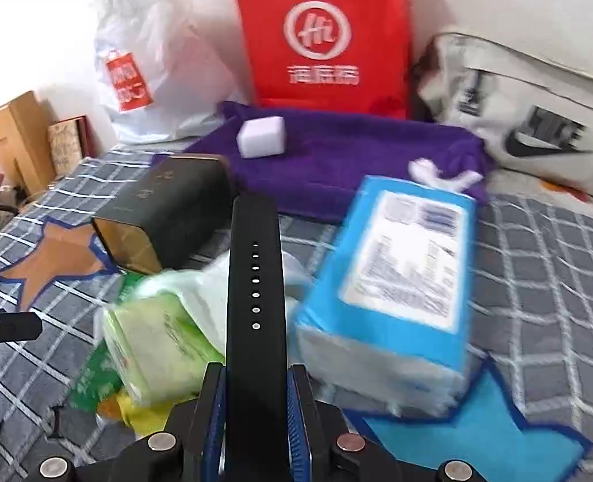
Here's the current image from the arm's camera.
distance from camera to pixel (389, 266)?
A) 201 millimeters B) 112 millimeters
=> A) 201 millimeters
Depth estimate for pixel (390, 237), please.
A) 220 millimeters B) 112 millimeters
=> A) 220 millimeters
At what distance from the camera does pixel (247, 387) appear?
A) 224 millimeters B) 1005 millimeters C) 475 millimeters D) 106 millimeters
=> D) 106 millimeters
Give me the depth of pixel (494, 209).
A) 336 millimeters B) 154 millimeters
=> A) 336 millimeters
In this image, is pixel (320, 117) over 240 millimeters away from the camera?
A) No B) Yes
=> B) Yes
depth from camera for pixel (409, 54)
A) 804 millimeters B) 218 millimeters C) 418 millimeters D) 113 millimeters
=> C) 418 millimeters
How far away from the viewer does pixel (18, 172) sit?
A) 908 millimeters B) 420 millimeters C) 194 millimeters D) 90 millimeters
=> A) 908 millimeters
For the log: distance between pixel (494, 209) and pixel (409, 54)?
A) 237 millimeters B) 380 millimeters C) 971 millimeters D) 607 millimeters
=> A) 237 millimeters
